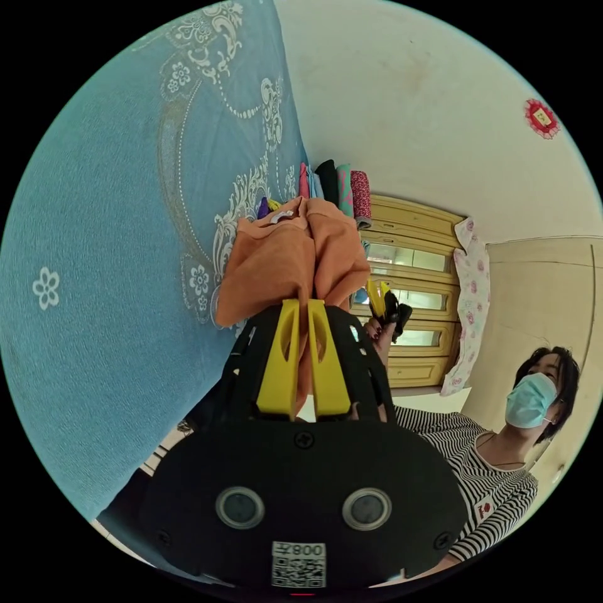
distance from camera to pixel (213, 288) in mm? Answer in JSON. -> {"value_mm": 251}
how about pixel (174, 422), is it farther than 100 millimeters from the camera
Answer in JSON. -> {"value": true}
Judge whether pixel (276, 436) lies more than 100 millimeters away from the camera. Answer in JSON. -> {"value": false}
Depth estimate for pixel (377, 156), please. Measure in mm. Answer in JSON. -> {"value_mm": 895}
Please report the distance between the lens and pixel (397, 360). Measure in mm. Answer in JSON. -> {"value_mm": 1746}
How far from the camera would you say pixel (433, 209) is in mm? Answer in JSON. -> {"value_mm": 1389}
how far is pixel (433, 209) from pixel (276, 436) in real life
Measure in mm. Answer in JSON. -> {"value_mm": 2200}
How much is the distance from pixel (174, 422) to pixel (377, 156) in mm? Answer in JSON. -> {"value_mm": 1555}
